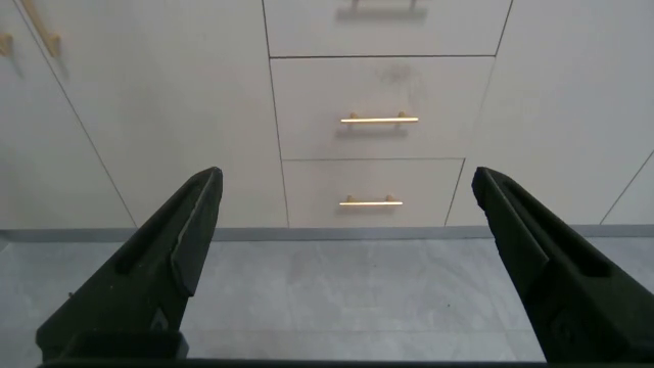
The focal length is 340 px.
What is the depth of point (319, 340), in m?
0.758
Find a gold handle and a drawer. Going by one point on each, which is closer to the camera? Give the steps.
Gold handle: pixel (51, 39), depth ≈ 56.8 cm
Drawer: pixel (416, 180), depth ≈ 77.2 cm
Compare the depths: 56.8 < 77.2
Answer: gold handle
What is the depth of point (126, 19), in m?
0.547
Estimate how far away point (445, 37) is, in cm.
57.5
